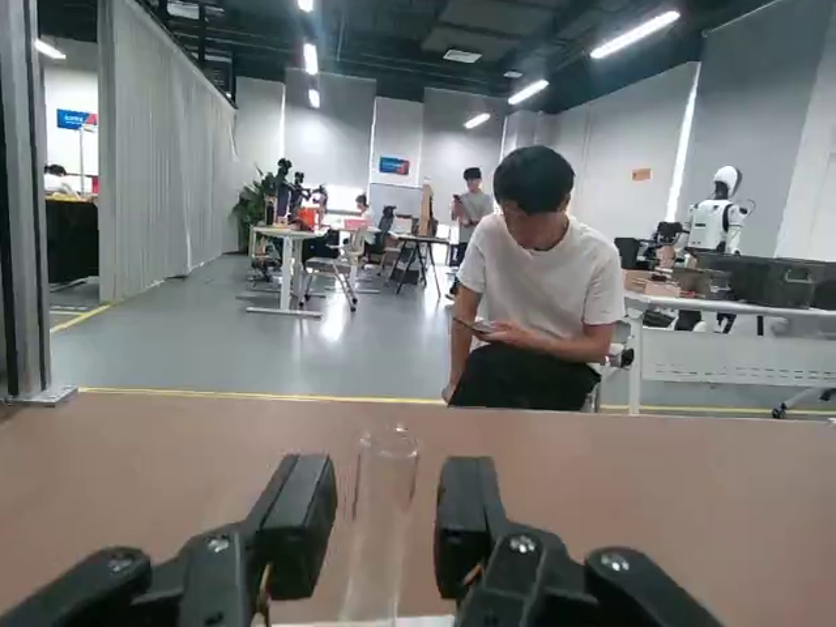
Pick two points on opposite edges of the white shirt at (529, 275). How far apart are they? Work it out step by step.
Actual span ≈ 47.2 cm
Edges: (459, 273), (622, 279)
Span in the image = √((622 - 459)² + (279 - 273)²) = 163 px
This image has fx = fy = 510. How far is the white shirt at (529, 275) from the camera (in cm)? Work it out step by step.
Distance = focal length · actual span / span in the image = 510 · 47.2 / 163 = 147.7 cm
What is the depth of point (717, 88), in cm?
492.9
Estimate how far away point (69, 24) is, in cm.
585.1
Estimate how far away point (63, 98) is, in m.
5.986
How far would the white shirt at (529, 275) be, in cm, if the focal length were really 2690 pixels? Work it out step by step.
Distance = focal length · actual span / span in the image = 2690 · 47.2 / 163 = 778.9 cm
